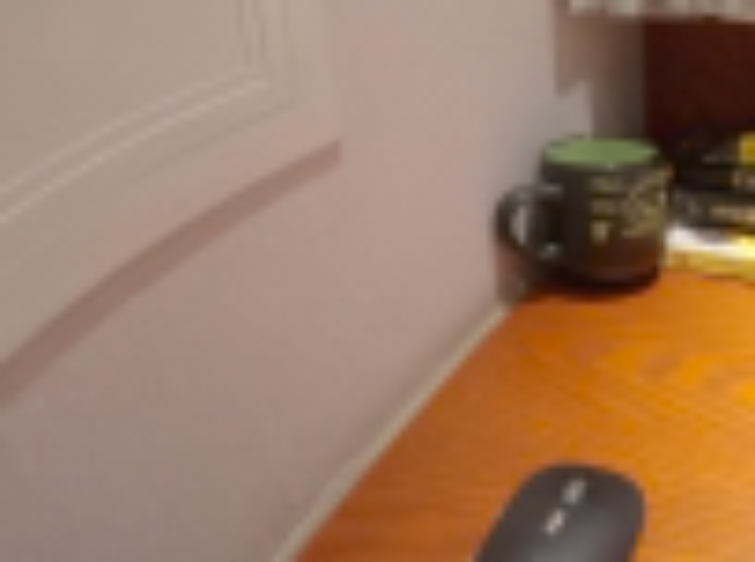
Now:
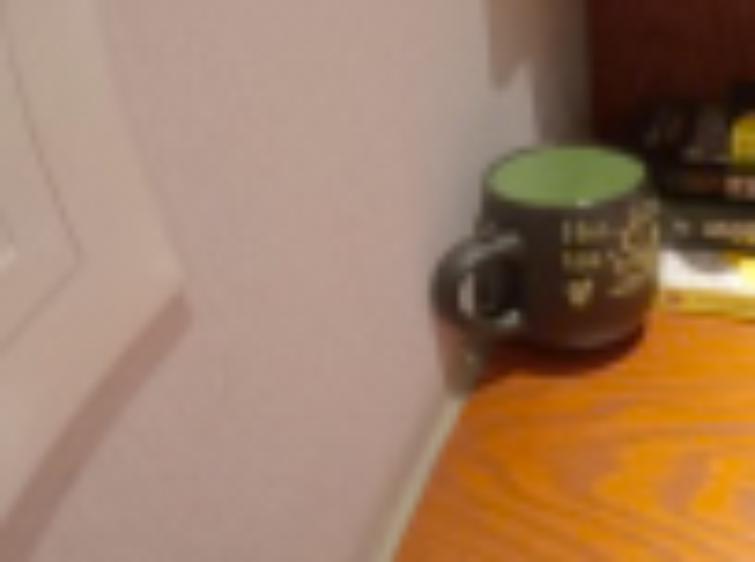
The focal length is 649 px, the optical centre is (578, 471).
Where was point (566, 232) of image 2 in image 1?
[592, 185]
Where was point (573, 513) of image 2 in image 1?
[575, 377]
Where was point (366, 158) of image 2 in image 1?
[458, 111]
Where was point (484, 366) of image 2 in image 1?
[529, 289]
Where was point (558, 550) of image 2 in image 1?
[559, 397]
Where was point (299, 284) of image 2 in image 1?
[406, 171]
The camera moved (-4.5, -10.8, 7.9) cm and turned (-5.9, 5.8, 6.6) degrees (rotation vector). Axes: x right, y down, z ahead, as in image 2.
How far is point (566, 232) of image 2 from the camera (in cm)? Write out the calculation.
Same point in image 1: (592, 185)
Lens distortion: too large to triangulate
Estimated depth ~ 27.6 cm
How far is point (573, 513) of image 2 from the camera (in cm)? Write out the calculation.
Same point in image 1: (575, 377)
Lens distortion: small
Corrected for the turn = (575, 377) rotated by (5.9, -5.8, -6.6) degrees = (493, 312)
Parallax in y = 312 - 513 = -201 px
Pixels from centre = 312 - 471 = -159 px
Depth = (focal length * move down - pixels from centre * move ahead) / parallax = (649 * (-10.8) - (-159) * 7.9) / (-201) = (-7009.2 - (-1256.1)) / (-201) = -5753.1 / (-201) = 28.6 cm
